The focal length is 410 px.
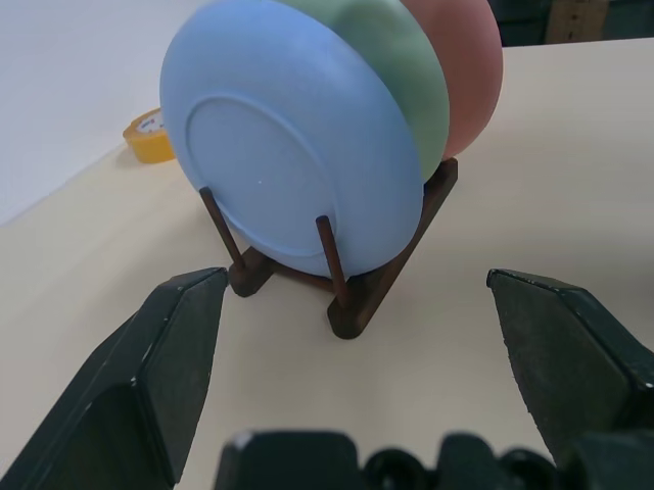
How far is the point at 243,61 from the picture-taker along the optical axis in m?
0.180

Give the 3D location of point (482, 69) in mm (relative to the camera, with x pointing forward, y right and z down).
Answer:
(265, 104, -118)

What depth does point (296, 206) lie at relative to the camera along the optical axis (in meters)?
0.224

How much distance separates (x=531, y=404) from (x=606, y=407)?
0.021 meters

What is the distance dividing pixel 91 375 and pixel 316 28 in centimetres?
16.2

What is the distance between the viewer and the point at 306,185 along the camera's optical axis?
0.208 metres

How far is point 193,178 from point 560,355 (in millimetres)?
240

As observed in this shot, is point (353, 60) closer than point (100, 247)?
Yes

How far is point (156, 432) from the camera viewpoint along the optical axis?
0.208 ft

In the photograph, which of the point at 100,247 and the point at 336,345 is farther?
the point at 100,247

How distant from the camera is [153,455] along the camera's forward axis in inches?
2.59

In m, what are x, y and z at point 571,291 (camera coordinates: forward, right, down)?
(0.078, 0.048, 0.009)

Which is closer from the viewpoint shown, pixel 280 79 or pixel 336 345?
pixel 280 79

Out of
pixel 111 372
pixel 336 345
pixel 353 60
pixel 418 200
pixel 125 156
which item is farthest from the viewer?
pixel 125 156

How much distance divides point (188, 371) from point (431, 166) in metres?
0.229

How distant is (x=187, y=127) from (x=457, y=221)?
0.213 meters

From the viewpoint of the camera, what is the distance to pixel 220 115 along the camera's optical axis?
209mm

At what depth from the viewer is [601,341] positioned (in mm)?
66

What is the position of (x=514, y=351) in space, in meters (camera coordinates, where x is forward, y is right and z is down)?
(0.092, 0.043, 0.024)

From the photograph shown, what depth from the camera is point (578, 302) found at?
74mm

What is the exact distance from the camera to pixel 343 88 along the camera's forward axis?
17.1 centimetres

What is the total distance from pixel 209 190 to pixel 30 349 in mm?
205

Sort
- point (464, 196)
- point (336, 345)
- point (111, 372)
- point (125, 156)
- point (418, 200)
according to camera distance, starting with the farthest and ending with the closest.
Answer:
point (125, 156) > point (464, 196) > point (336, 345) > point (418, 200) > point (111, 372)
